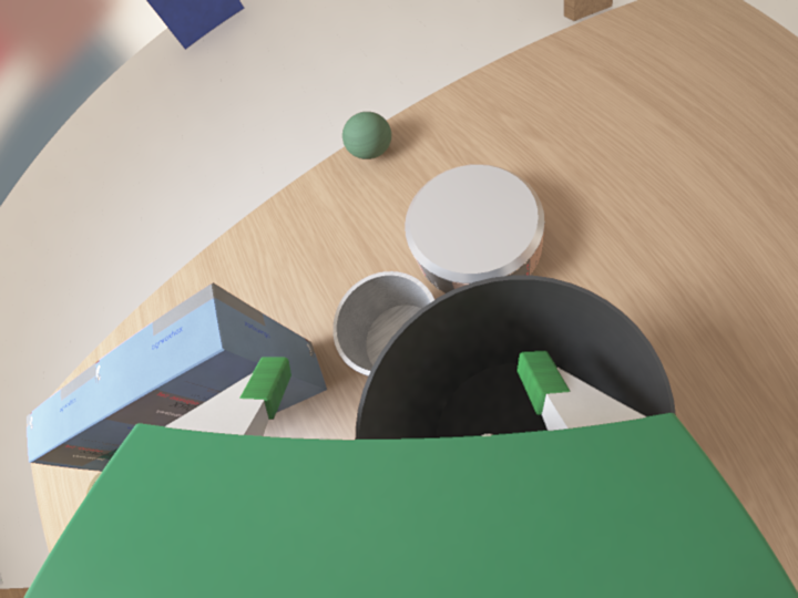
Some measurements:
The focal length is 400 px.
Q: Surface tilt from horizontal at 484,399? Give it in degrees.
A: 0°
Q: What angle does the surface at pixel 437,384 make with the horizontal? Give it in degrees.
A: 88°
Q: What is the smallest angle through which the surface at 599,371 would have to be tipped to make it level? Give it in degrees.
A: 88°
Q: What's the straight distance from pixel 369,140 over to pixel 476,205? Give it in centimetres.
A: 10.7 cm
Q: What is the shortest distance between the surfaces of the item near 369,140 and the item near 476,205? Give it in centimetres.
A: 6.4 cm
